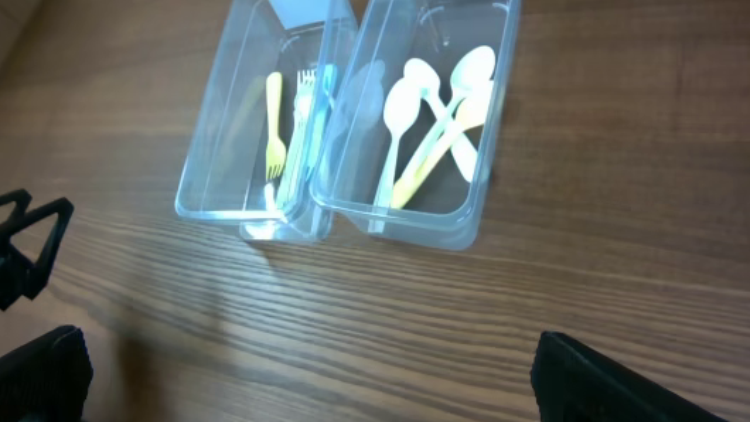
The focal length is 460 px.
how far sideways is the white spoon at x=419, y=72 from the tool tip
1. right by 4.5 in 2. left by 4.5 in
1

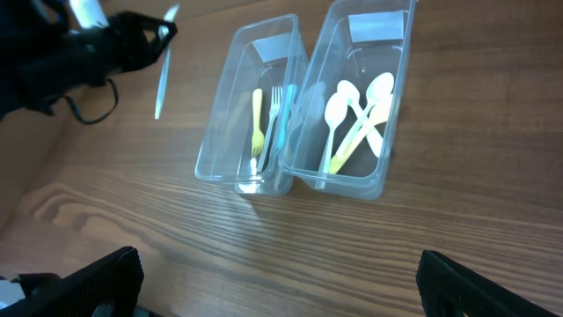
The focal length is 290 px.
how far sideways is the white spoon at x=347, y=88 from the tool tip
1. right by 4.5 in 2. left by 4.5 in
1

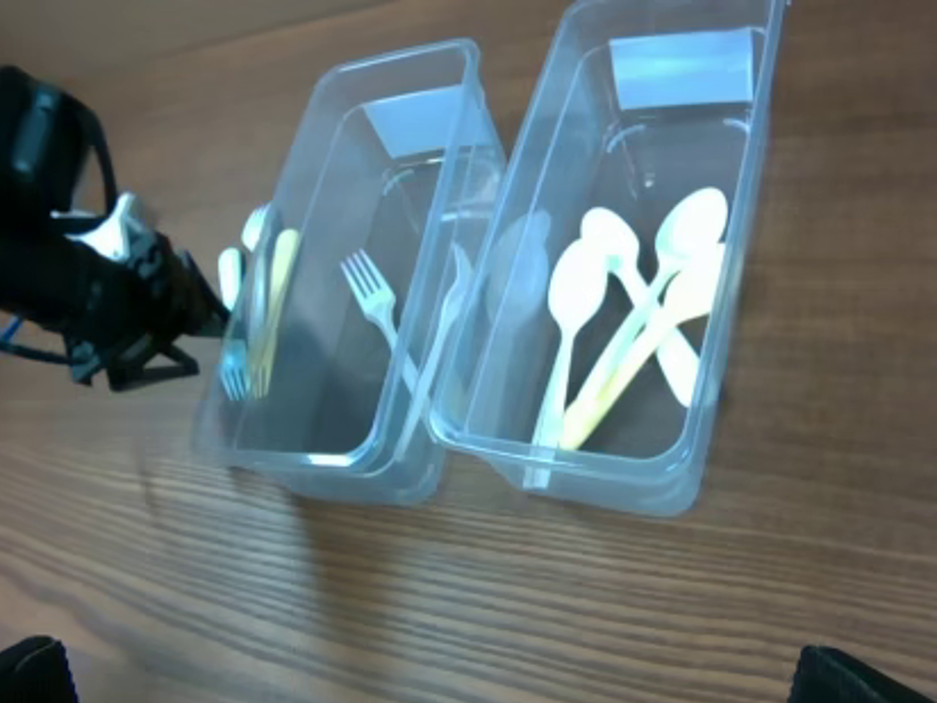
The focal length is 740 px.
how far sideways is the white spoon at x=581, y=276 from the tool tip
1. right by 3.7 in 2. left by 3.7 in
1

